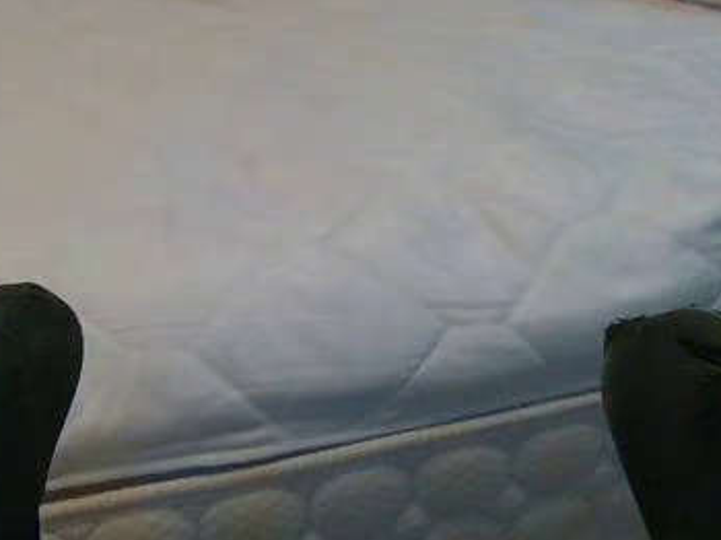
**How much greater is the camera distance to the surface at x=204, y=530 than to the surface at x=666, y=493? Answer in centimetres.**
Close to 38.1 cm.

**Let me check the distance from the surface at x=647, y=130 to the surface at x=662, y=454. Answer in centimetres.**
Best guess: 57.9 cm.

**How far from the camera would you say the surface at x=662, y=454 is? Answer in centimetres.**
It's about 9.0 cm away.

**How far is the surface at x=666, y=493 away from the surface at x=328, y=180? Answer in centimetres.**
Around 49.0 cm, point to point.

**How far from the camera would you say the surface at x=153, y=262 is? Answer in centimetres.**
It's 48.7 cm away.

**Find the depth of the surface at x=647, y=130. Answer in centimetres.**
Maybe 62.9 cm.

**Along the viewing direction, how far away is the surface at x=272, y=396? Answer in centimetres.**
Roughly 45.4 cm.

